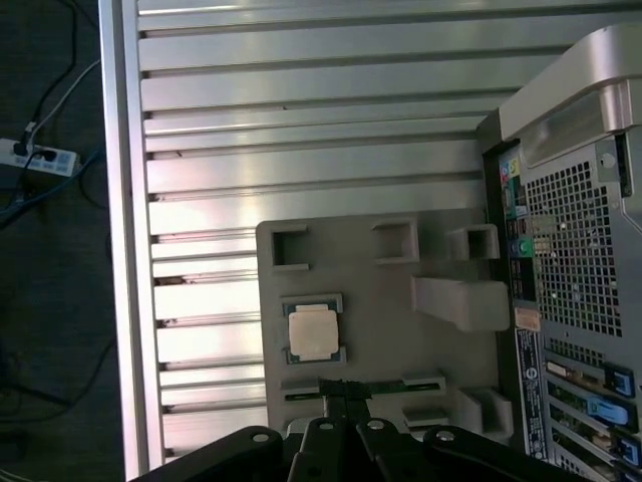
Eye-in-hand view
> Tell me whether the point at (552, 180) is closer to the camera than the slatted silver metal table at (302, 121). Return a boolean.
True
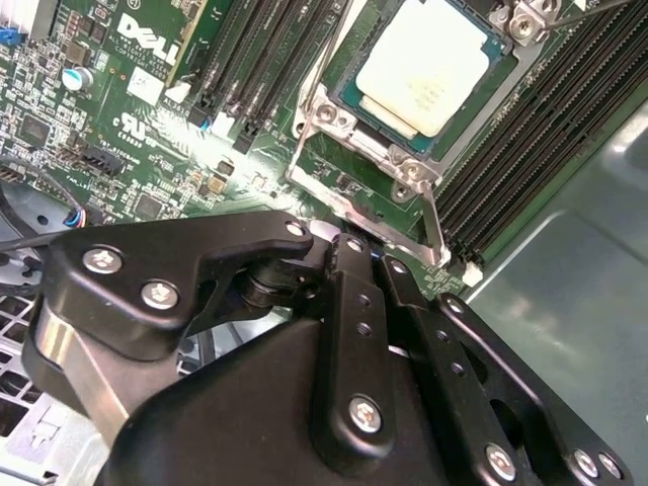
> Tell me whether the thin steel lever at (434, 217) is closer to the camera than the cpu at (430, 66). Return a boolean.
False
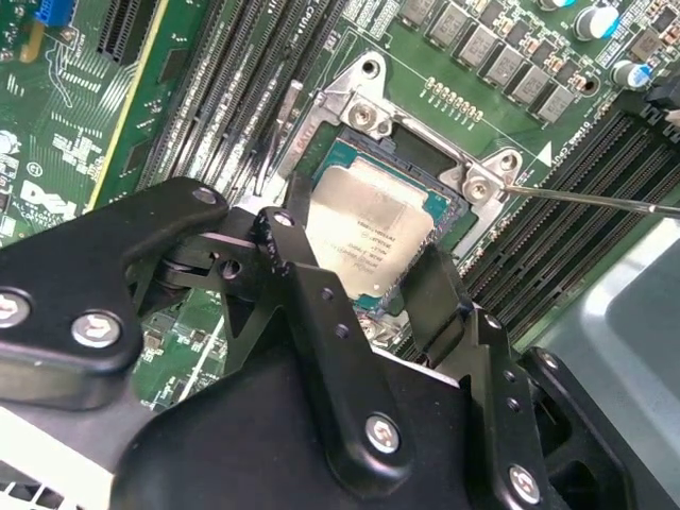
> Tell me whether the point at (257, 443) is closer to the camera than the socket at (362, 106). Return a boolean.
True
